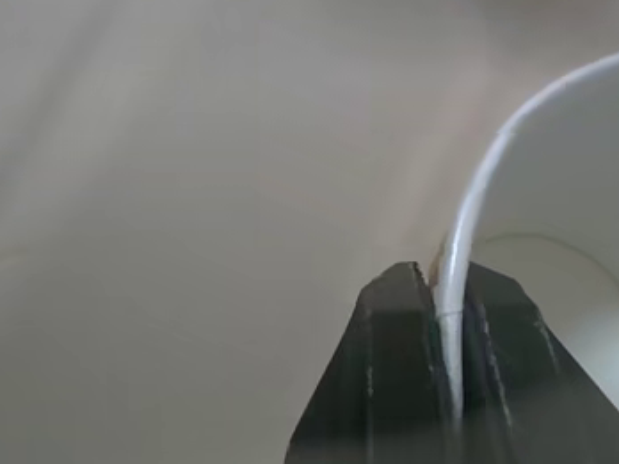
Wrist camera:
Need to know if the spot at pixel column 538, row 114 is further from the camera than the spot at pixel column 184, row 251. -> no
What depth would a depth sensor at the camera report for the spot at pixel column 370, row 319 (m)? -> 0.074 meters
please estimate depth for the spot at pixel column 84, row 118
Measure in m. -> 0.180 meters
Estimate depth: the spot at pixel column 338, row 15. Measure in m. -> 0.182 meters
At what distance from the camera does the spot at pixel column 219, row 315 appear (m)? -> 0.179 meters
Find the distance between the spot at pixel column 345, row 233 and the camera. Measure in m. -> 0.180 meters
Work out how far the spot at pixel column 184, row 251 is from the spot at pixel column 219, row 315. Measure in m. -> 0.018 meters
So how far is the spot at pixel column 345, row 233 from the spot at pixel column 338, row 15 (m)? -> 0.057 meters
